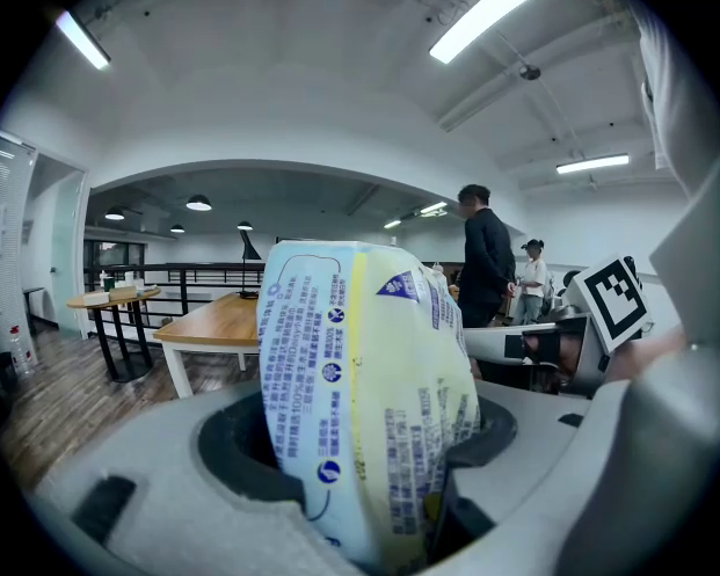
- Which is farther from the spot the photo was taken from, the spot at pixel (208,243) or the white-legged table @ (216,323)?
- the spot at pixel (208,243)
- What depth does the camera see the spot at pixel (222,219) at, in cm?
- 530.2 cm
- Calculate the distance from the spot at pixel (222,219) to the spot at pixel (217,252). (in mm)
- 1246 mm
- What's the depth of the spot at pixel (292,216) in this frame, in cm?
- 638.4 cm
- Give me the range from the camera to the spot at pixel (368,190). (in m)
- 4.949 m
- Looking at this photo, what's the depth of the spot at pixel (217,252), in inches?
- 219.7 in
